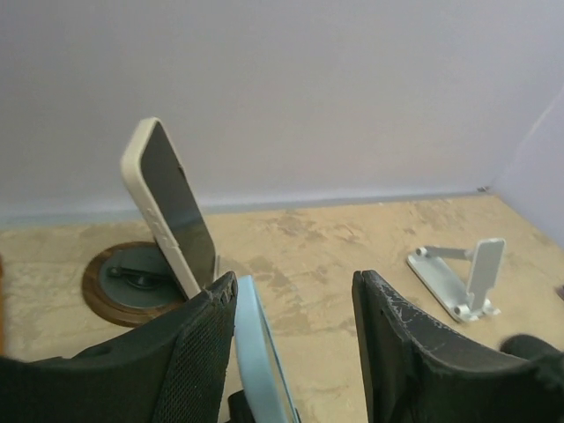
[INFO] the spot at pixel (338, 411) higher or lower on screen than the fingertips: lower
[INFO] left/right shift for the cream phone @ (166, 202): 4 in left
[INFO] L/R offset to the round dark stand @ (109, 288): 6 in left
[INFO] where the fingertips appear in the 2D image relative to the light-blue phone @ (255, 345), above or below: above
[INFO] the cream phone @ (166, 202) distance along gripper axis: 4 in
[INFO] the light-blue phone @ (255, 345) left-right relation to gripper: left
